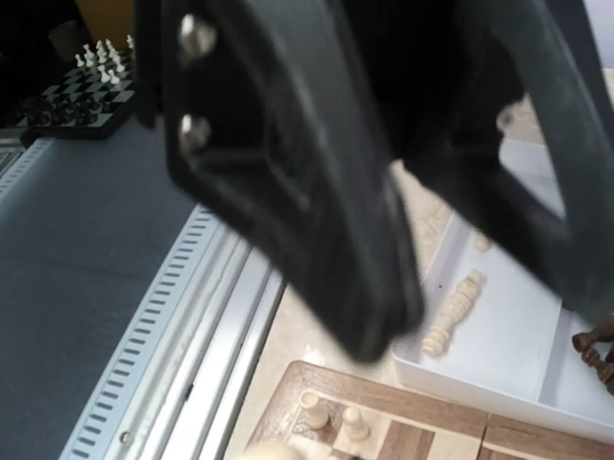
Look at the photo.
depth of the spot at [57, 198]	60.7 cm
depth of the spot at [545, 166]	45.3 cm
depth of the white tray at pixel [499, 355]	34.2 cm
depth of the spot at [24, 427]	37.1 cm
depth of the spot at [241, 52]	7.3 cm
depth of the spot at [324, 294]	6.6 cm
